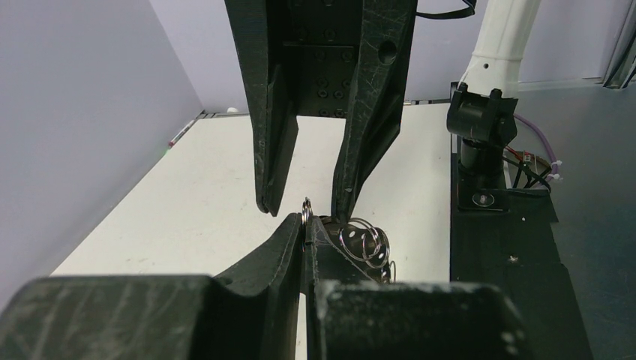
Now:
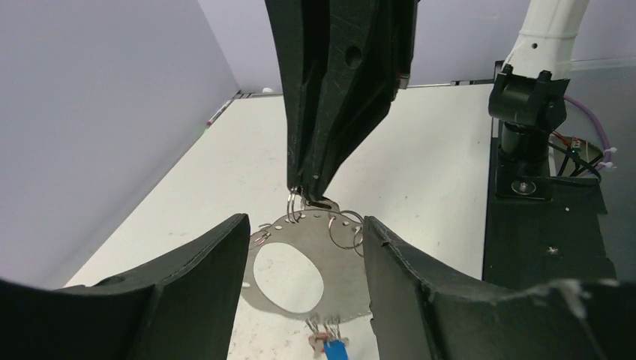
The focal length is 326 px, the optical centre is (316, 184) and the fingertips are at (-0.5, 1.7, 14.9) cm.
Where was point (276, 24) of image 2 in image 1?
[237, 24]
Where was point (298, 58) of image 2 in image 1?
[263, 57]
